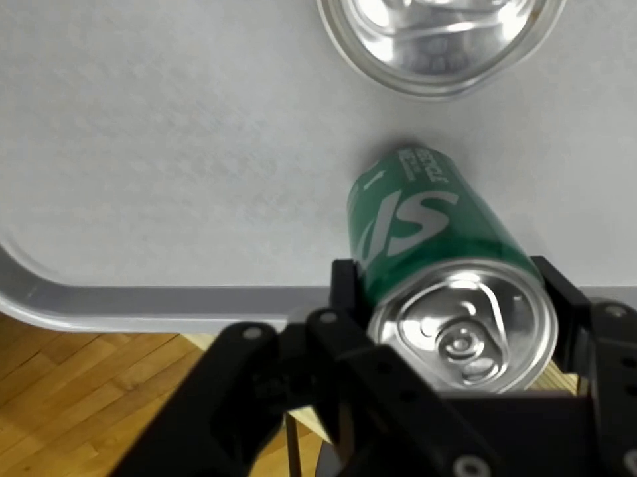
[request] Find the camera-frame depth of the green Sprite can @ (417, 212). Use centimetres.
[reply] 15.5 cm
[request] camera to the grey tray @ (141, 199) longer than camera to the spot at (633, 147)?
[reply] Yes
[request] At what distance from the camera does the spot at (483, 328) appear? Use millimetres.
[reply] 136 mm
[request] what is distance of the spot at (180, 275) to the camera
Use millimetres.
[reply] 269 mm
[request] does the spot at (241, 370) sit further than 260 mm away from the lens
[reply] No
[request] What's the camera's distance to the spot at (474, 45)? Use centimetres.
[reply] 20.0 cm
